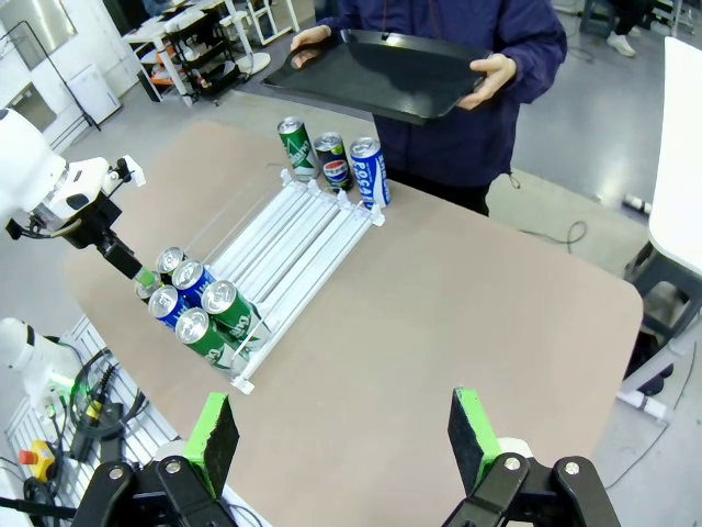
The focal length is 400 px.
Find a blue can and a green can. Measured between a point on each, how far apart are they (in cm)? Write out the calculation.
Blue can: at (366, 156), depth ≈ 61.7 cm
Green can: at (291, 129), depth ≈ 70.1 cm
Gap across the image ≈ 15.9 cm
Depth gap = 70.1 - 61.7 = 8.4 cm
Total distance = sqrt(gap across the image^2 + depth gap^2) = sqrt(15.9^2 + 8.4^2) = 18.0 cm
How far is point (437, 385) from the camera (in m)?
0.53
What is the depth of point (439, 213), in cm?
68.5
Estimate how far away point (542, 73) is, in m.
0.57
